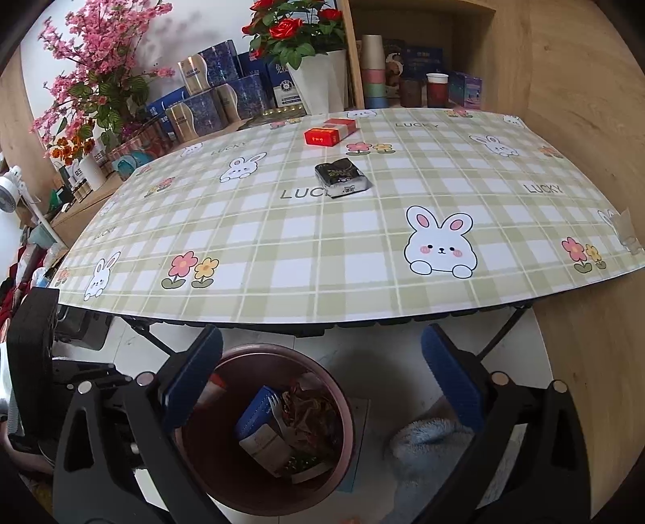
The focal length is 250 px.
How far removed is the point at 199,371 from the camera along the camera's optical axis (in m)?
0.08

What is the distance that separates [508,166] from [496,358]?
1.706ft

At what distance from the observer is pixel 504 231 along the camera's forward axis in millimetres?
211

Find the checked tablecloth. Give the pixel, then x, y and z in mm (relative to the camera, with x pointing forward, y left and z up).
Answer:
[282, 242], at (250, 41, 17)

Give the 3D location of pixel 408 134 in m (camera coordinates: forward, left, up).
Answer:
(0.394, -0.157, 0.226)

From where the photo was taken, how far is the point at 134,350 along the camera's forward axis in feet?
2.37

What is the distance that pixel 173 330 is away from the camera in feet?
2.52

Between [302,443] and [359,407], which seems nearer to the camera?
[302,443]

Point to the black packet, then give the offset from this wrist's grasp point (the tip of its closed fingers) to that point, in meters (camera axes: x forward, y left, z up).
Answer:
[342, 177], offset (0.157, -0.022, 0.133)

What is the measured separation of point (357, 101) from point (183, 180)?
0.47 metres

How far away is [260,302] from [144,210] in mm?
363

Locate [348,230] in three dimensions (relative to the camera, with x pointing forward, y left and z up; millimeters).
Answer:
(246, -25, 28)

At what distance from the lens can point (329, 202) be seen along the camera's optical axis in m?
0.28

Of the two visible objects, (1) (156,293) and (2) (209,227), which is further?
(2) (209,227)

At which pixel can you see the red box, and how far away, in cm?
(329, 130), 38.6 cm

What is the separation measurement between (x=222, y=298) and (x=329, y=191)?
165mm

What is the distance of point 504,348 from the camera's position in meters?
0.54

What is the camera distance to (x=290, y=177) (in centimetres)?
33.9

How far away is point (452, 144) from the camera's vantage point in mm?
355

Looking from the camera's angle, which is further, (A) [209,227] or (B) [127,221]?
(B) [127,221]
